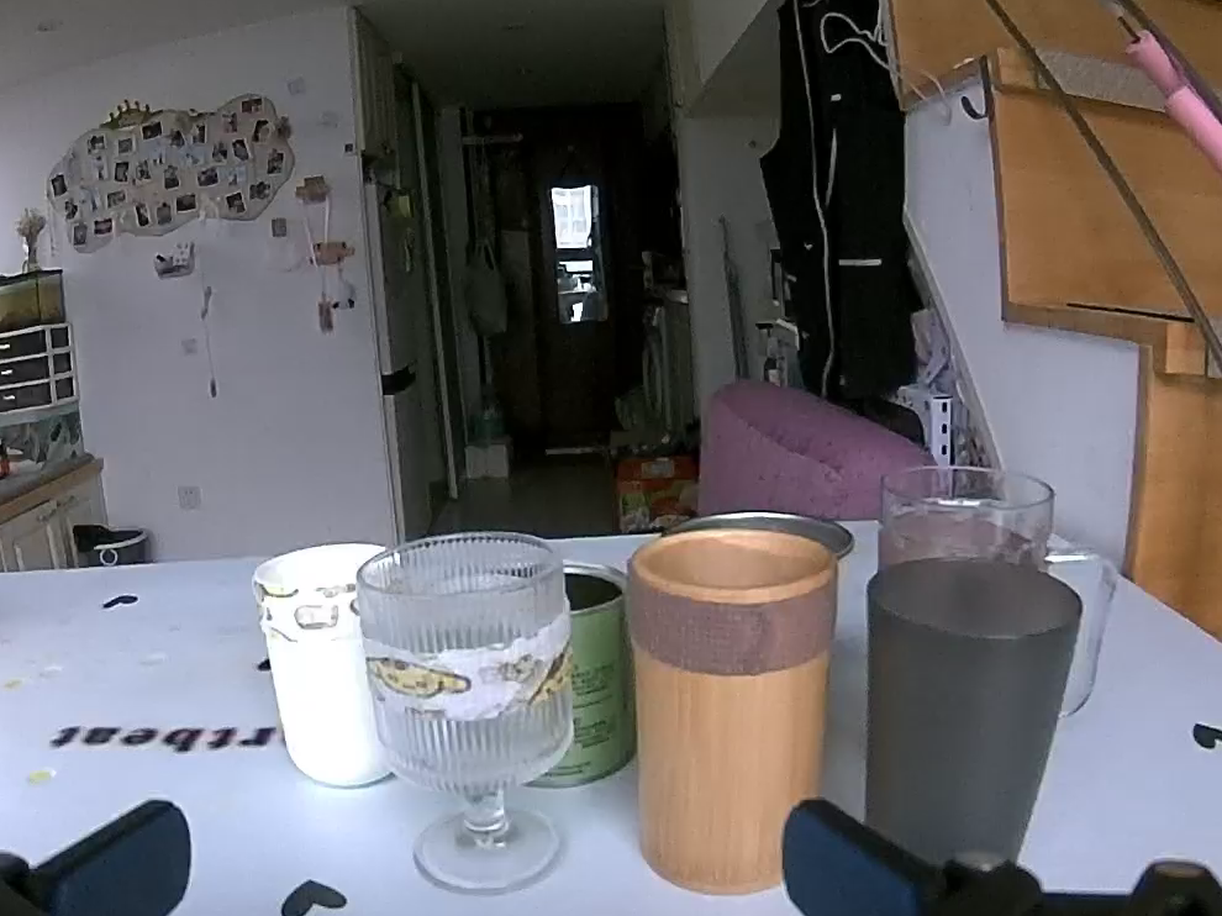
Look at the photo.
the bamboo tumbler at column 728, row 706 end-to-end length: 135 millimeters
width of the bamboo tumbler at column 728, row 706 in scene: 64 millimeters
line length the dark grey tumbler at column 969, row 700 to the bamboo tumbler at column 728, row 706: 75 millimeters
